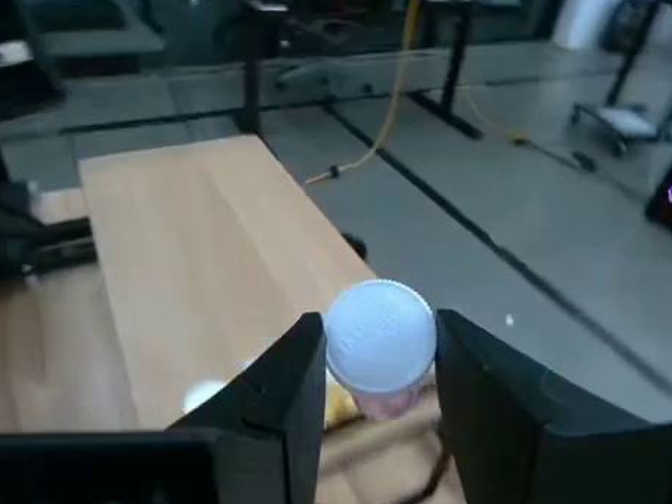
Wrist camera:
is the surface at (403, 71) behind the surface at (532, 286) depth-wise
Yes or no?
yes
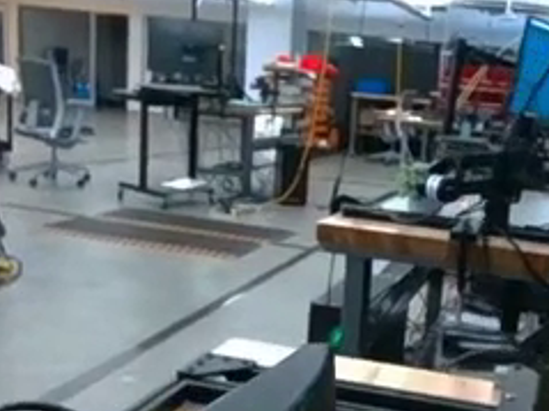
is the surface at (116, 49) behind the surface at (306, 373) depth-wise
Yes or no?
yes
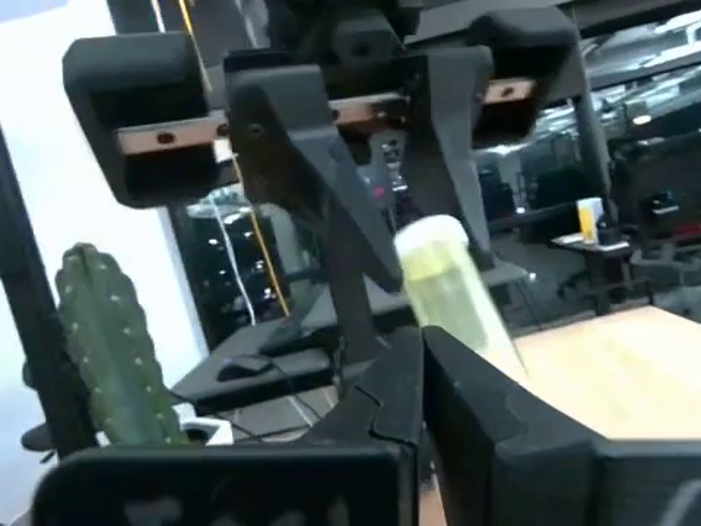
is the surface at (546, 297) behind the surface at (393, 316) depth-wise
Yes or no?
yes
